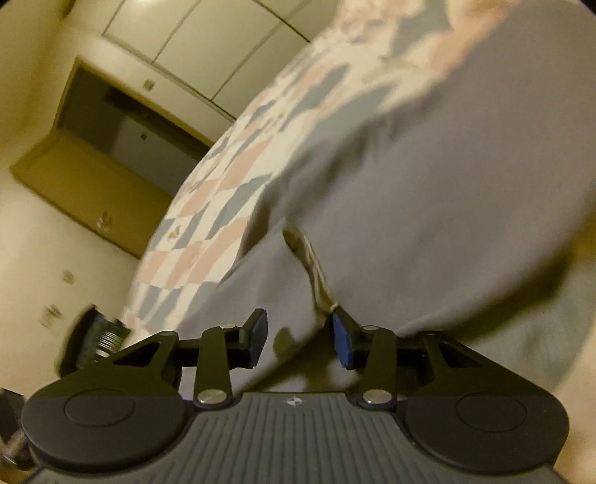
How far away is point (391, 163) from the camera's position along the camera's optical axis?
0.172 meters

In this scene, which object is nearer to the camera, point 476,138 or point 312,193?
point 476,138

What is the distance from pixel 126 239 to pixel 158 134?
1.780 metres

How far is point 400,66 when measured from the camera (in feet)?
0.939

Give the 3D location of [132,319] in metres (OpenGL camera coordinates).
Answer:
(-0.591, -0.243, -0.860)

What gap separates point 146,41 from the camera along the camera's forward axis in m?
1.474

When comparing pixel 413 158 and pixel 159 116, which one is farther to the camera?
pixel 159 116

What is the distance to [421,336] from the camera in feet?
0.301

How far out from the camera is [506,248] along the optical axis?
91 millimetres

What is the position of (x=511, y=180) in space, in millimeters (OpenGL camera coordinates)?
(99, 33, -98)

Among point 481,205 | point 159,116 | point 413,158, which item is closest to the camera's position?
point 481,205

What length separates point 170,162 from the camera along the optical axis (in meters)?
3.284

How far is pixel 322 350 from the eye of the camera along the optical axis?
0.139 m

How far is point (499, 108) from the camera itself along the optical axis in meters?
0.115

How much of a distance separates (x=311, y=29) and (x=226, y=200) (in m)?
1.800

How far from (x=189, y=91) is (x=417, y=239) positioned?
7.606 feet

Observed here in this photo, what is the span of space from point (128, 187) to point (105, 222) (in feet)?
1.569

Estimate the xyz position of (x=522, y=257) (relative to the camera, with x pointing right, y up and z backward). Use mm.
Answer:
(88, -2, -84)

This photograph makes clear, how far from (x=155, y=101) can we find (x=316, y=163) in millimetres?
2319

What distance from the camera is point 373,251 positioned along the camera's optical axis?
0.140 meters

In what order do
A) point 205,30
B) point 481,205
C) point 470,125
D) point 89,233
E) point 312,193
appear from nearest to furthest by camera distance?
point 481,205 → point 470,125 → point 312,193 → point 205,30 → point 89,233

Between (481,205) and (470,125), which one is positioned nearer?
(481,205)

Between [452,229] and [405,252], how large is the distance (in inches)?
1.00
